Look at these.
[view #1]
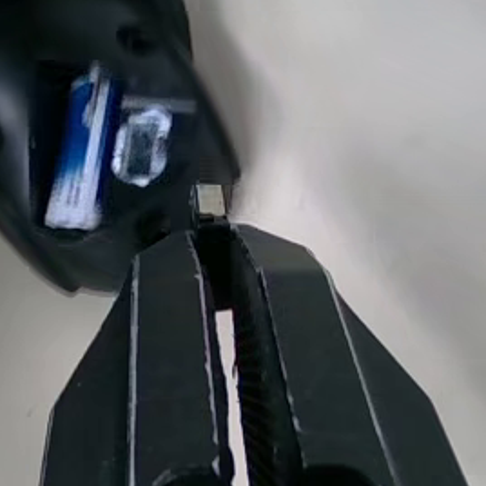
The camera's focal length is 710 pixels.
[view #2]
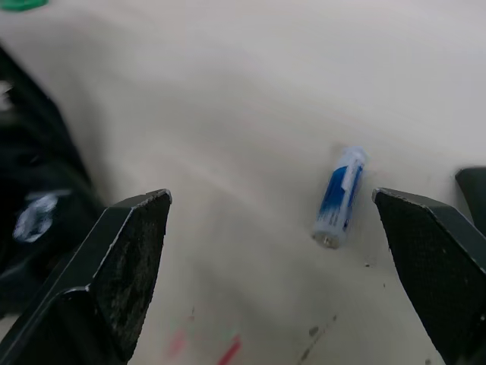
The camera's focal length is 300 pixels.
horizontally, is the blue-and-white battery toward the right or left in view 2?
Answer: right
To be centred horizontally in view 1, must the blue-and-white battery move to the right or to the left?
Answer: right
